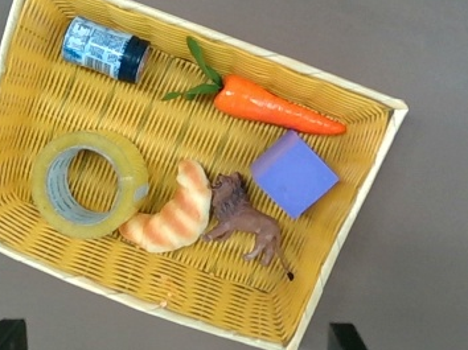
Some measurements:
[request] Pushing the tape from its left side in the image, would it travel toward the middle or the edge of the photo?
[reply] the middle
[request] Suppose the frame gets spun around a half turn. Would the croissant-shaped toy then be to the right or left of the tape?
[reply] left
